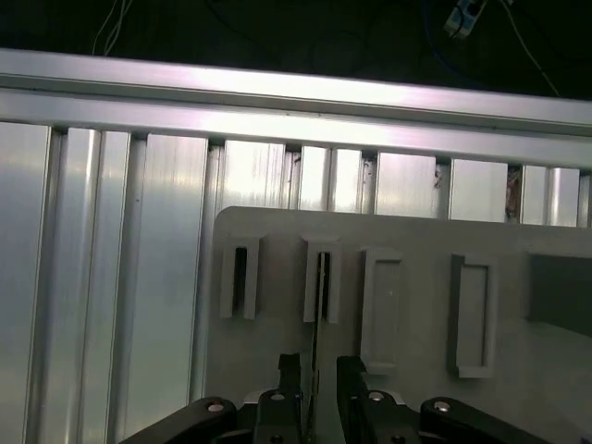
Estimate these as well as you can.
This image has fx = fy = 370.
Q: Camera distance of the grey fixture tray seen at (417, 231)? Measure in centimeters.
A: approx. 18.4 centimeters
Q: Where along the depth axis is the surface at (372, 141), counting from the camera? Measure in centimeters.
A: approx. 19.3 centimeters
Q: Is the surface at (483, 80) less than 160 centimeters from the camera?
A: yes
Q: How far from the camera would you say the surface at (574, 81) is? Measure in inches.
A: approx. 42.2 inches
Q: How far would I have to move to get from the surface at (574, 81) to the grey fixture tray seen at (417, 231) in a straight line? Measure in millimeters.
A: approx. 1252 millimeters
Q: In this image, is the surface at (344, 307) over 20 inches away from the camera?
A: no
